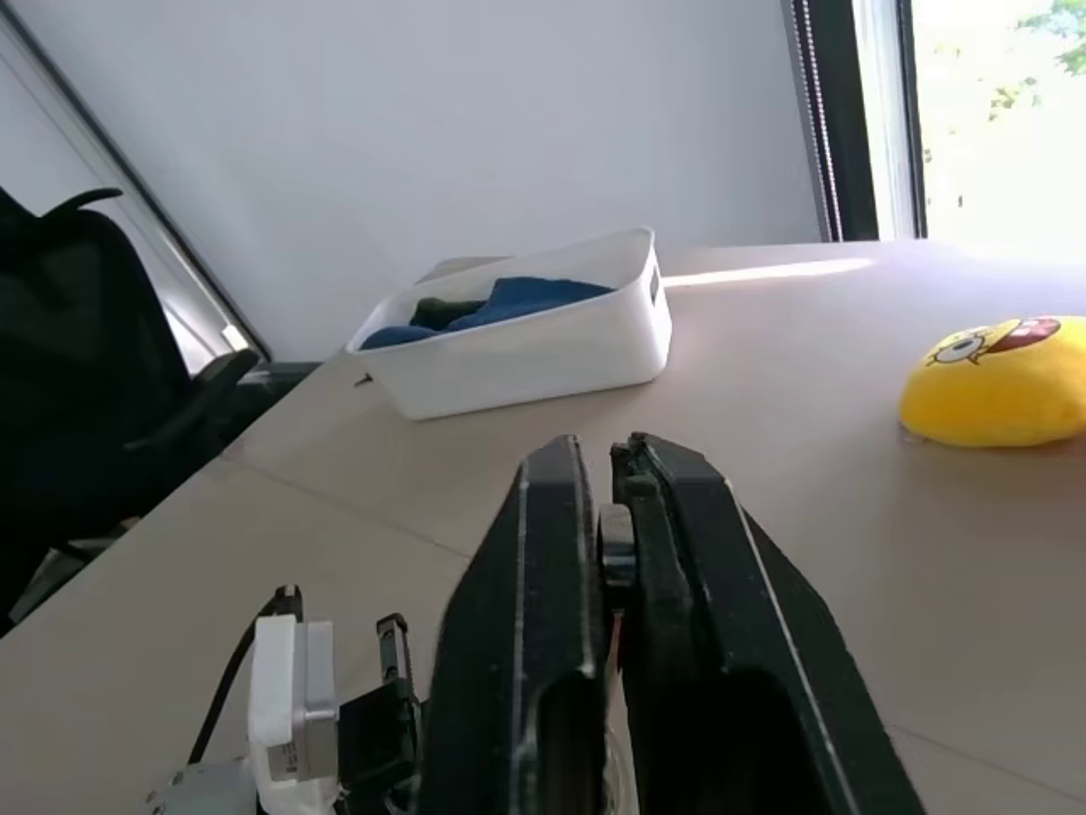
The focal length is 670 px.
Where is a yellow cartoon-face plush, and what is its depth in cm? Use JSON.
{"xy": [1000, 382], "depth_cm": 31.6}
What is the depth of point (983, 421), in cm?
32.1
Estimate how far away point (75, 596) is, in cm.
60.2
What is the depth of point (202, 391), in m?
0.961
